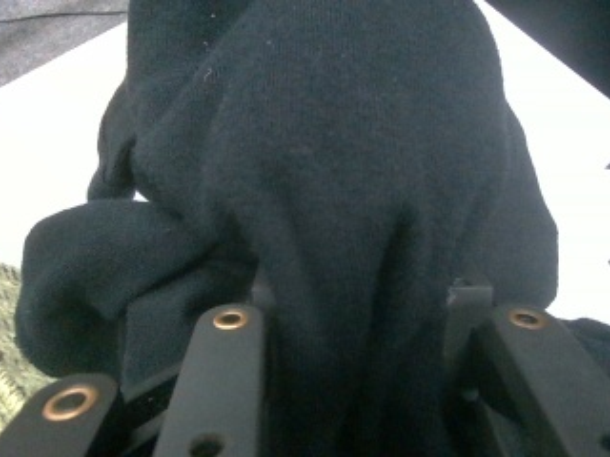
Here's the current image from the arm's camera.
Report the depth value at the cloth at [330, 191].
7.7 cm
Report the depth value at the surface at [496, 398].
6.6 cm
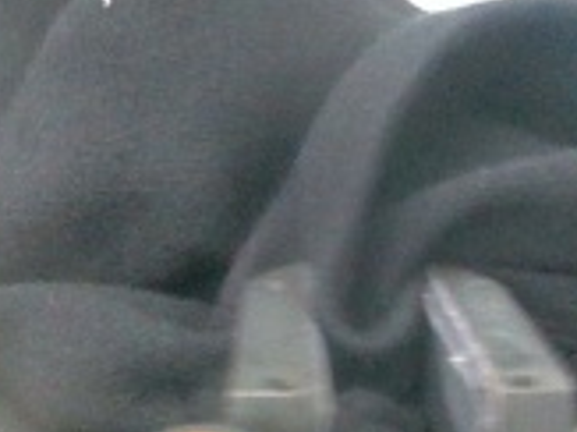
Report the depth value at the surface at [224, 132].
13.2 cm
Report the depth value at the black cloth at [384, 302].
10.2 cm
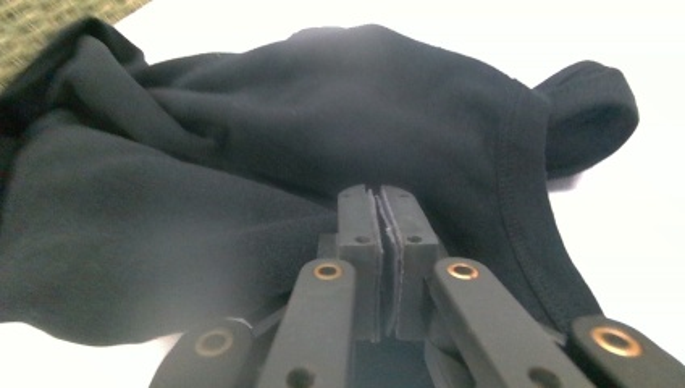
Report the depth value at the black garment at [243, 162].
15.6 cm
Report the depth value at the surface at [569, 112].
13.0 cm
